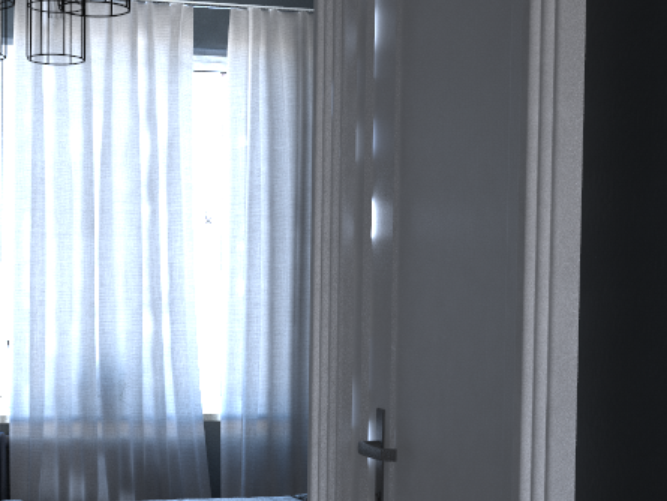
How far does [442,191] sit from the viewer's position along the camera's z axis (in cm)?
236

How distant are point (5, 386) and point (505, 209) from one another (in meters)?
4.75

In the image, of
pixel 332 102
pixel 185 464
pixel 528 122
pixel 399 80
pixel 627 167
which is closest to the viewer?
pixel 627 167

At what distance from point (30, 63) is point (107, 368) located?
4.75ft

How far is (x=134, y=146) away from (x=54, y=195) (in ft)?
1.43

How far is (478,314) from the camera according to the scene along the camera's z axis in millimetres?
2202

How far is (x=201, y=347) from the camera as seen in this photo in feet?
22.2

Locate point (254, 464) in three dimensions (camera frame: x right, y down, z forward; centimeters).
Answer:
(-38, 103, 635)

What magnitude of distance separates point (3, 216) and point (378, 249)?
13.7 feet

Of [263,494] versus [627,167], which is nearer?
[627,167]

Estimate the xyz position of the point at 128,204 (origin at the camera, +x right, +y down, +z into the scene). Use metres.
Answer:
(-0.96, -0.21, 6.22)

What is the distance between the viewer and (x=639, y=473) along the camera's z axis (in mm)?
1663

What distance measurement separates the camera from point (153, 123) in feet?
20.5

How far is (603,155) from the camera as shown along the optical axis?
70.0 inches

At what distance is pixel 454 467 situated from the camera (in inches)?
89.4

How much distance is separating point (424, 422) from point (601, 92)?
82 cm

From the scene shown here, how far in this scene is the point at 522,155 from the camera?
186 centimetres

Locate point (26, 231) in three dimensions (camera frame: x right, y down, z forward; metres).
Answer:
(-1.42, -0.09, 6.09)

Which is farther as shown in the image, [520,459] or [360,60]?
[360,60]

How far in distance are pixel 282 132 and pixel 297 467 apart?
1.62m

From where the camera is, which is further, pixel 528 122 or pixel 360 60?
pixel 360 60

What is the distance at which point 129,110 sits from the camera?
624cm

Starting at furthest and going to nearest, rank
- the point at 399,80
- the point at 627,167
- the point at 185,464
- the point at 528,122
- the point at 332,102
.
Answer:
the point at 185,464
the point at 332,102
the point at 399,80
the point at 528,122
the point at 627,167
